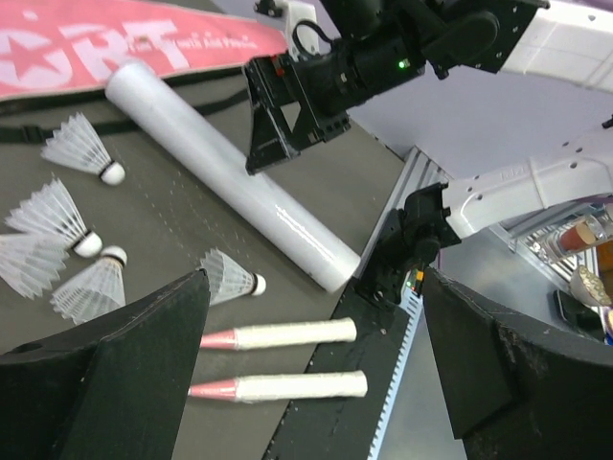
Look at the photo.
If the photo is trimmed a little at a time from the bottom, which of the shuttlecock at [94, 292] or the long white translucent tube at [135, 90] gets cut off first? the shuttlecock
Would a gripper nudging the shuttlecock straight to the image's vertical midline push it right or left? right
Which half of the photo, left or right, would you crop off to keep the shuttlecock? right
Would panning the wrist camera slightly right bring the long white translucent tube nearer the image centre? no
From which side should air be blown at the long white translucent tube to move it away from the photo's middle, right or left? right
